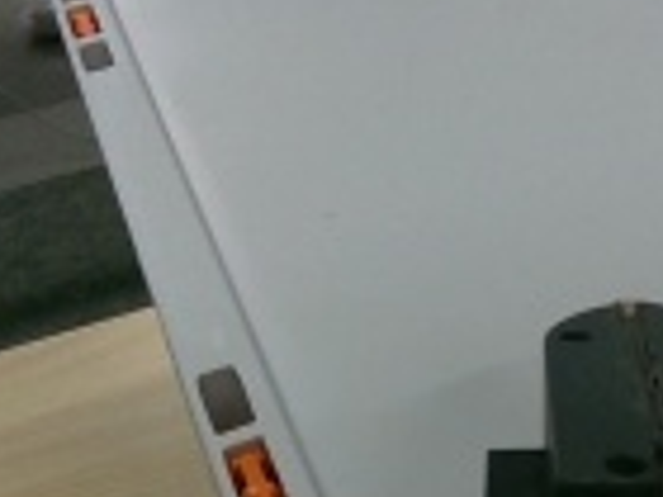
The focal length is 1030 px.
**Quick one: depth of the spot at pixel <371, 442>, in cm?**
roughly 11.4 cm

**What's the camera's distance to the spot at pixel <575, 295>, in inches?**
roughly 4.8 in

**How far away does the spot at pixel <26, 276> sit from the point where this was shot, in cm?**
roughly 145.0 cm

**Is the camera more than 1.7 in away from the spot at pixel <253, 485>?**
yes

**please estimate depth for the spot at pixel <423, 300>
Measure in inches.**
roughly 5.1 in

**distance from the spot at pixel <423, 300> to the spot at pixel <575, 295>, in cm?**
roughly 1.9 cm

